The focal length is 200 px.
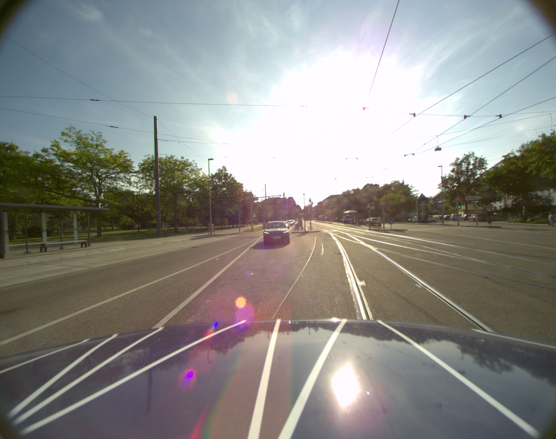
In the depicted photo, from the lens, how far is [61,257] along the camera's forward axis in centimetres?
919

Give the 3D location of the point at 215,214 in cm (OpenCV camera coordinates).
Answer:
(-1107, -129, 3398)

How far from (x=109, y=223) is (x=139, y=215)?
4401 centimetres

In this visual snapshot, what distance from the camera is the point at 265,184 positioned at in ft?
172

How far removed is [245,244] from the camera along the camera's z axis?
1442 cm

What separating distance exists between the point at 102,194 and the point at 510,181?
57502 mm

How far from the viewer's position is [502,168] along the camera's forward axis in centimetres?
2860

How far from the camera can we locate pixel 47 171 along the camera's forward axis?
64.6ft

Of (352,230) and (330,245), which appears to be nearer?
(330,245)

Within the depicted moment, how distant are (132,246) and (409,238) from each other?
19064 mm

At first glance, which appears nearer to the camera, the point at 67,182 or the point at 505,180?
the point at 67,182

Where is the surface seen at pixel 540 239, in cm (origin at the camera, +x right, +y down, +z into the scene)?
(1408, 97, 1053)

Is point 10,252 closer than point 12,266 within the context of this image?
No

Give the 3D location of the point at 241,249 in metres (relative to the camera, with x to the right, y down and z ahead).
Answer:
(-2.29, 1.71, 11.91)

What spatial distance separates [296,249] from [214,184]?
92.3ft

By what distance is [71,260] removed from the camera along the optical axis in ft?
30.4

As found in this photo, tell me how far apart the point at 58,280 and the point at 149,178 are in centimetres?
3037

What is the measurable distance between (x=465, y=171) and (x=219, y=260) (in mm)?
65703

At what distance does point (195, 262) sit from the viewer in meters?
8.50

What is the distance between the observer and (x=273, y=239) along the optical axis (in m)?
12.3

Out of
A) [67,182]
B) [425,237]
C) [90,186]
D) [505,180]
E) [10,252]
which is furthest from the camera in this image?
[505,180]

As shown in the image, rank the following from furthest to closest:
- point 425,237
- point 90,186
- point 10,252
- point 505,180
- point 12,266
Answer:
point 505,180, point 90,186, point 425,237, point 10,252, point 12,266

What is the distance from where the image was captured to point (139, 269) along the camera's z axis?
7.57 metres
